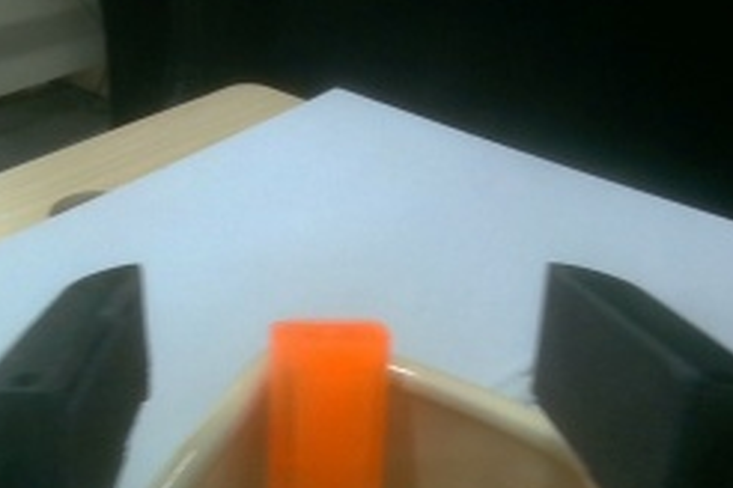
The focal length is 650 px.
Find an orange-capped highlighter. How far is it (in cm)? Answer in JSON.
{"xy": [329, 459], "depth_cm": 12.8}
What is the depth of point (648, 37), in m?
0.670
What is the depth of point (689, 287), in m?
0.355
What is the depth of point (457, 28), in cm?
83.5
